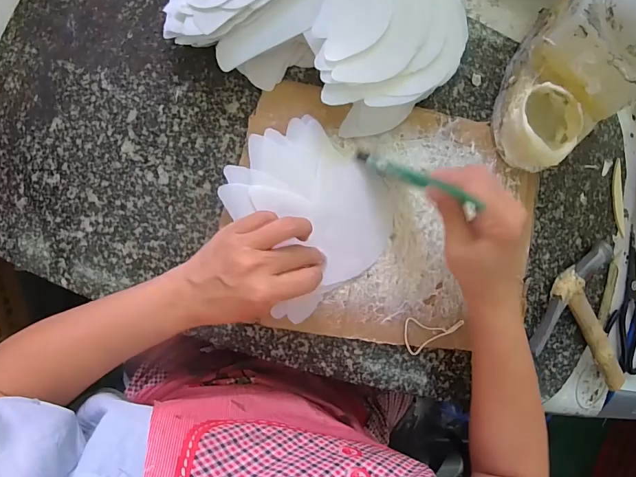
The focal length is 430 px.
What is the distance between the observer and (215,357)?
16.97 inches

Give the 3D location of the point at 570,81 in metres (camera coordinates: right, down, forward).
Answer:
(0.235, -0.144, 0.324)

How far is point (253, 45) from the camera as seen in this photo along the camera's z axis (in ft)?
1.036

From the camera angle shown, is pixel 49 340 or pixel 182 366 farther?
pixel 182 366

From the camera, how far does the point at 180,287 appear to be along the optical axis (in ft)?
0.992

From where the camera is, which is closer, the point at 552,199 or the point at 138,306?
the point at 138,306

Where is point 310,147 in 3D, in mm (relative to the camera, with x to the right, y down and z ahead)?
(-6, -77, 353)

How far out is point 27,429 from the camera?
7.56 inches

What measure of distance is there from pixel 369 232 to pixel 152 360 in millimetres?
283

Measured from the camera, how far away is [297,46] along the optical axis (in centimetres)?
35.3

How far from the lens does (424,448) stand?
0.741m

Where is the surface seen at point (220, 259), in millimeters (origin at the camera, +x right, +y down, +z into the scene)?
(-68, 15, 292)

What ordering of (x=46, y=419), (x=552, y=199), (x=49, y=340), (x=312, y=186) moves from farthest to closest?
(x=552, y=199) > (x=312, y=186) > (x=49, y=340) > (x=46, y=419)

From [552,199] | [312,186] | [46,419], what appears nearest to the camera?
[46,419]

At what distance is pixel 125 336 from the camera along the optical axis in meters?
0.289

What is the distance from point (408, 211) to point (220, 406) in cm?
22.5

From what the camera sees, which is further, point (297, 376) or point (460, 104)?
point (297, 376)

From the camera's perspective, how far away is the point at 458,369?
382 millimetres

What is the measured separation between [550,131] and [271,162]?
0.869 ft

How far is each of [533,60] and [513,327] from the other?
0.812ft

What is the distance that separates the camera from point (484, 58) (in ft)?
1.249

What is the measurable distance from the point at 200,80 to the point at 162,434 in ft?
0.946

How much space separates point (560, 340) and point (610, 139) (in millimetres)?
240
